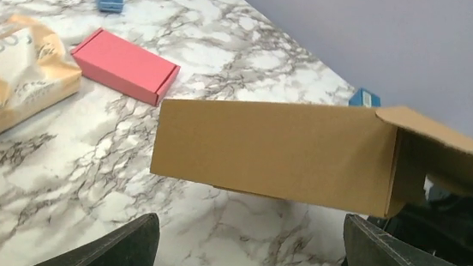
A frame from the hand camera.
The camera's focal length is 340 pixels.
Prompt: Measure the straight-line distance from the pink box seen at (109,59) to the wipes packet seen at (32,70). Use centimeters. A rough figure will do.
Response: 12

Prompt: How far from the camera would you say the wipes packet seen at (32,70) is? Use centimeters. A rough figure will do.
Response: 37

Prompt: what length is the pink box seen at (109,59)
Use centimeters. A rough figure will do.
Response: 13

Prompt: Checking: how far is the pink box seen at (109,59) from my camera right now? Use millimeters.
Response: 471

